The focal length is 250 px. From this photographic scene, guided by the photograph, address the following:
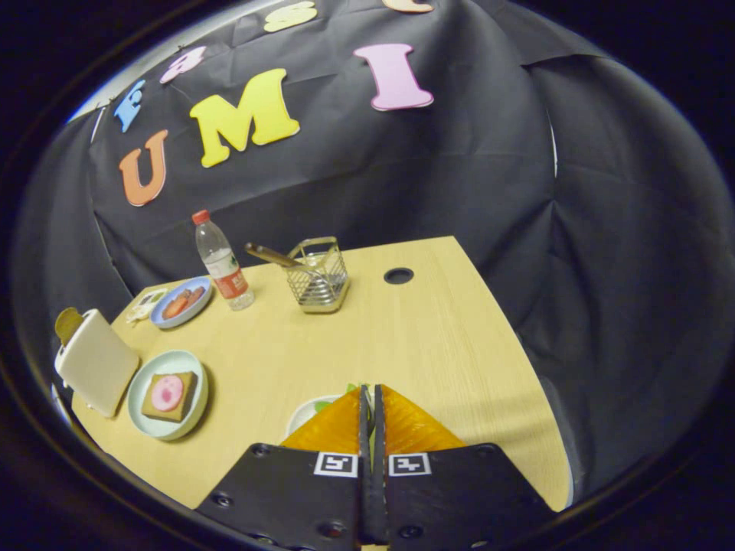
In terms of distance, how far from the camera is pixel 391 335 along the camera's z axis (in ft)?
1.089

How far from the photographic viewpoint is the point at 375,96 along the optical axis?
0.490 metres

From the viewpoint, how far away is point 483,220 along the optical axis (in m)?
0.676

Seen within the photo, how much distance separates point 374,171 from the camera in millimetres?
633

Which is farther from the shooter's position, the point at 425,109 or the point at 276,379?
the point at 425,109

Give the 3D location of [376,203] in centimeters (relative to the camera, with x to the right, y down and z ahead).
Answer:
(2.4, -23.8, 68.9)

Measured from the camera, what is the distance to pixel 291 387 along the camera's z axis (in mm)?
281

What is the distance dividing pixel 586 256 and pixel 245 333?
32.18 inches

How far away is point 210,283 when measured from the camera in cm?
56.3

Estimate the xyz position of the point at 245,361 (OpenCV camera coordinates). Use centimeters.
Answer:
(-19.8, 15.7, 33.9)

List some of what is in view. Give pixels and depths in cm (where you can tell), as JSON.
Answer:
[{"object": "wooden table", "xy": [416, 344], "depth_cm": 30.6}, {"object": "clear water bottle", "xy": [223, 262]}, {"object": "brown bread slice", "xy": [68, 324]}, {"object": "blue plate", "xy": [202, 295], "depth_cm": 54.6}, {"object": "white toaster", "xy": [97, 360]}, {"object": "pink round slice", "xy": [168, 392]}]

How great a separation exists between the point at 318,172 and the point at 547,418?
2.526 feet

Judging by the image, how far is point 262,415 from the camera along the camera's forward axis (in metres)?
0.243

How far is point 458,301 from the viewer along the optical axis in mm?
361

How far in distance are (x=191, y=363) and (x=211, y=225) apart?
29.2cm

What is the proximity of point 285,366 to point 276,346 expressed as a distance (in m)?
0.055

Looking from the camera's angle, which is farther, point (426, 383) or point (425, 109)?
point (425, 109)

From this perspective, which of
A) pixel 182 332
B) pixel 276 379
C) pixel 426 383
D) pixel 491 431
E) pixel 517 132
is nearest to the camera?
pixel 491 431
